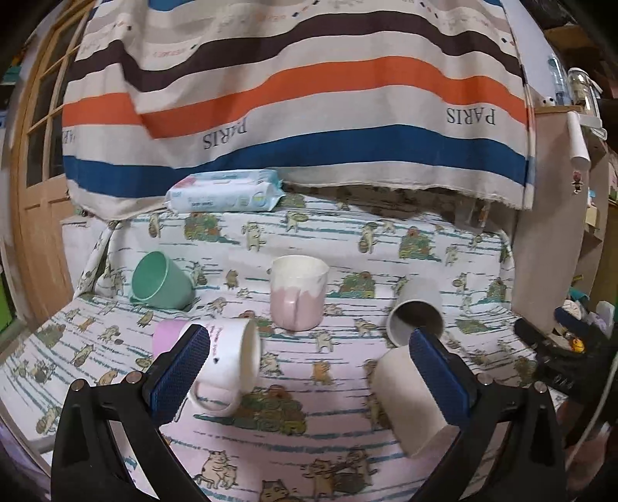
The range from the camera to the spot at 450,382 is 6 cm.
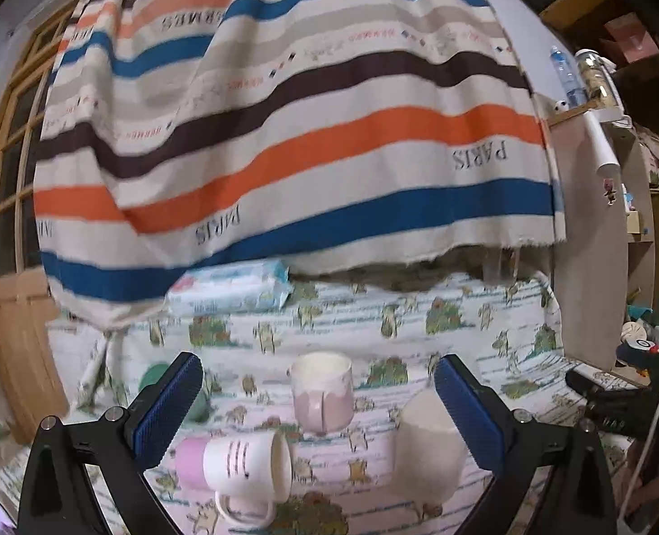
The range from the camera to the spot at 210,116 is 40 cm.
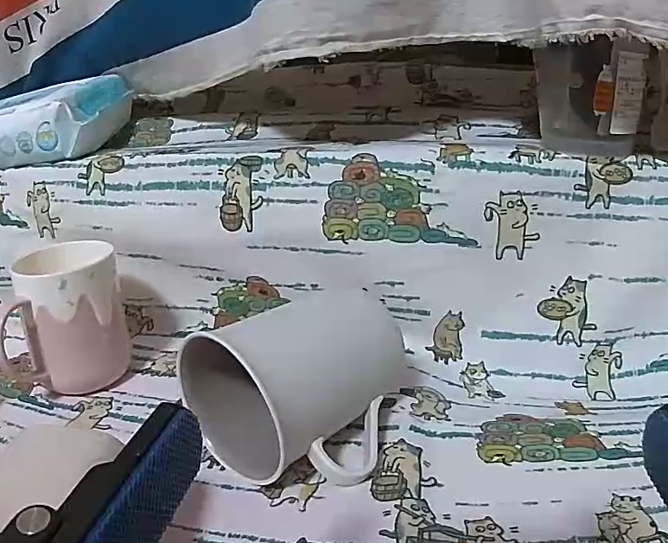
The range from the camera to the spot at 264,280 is 41 cm.
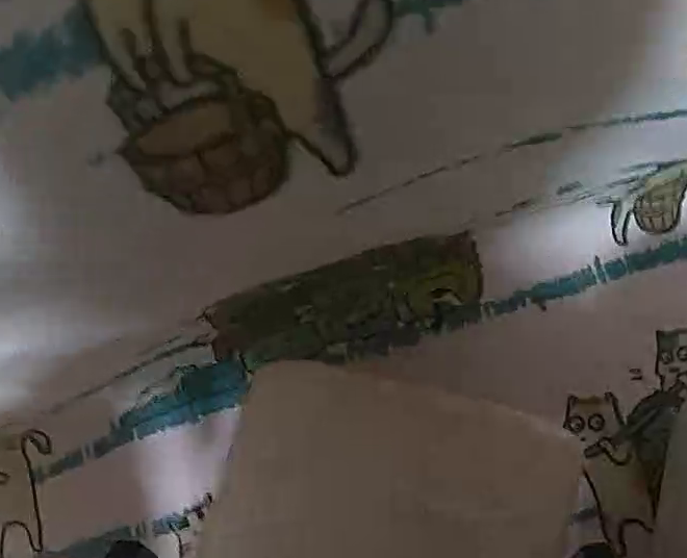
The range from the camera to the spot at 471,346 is 17 cm.
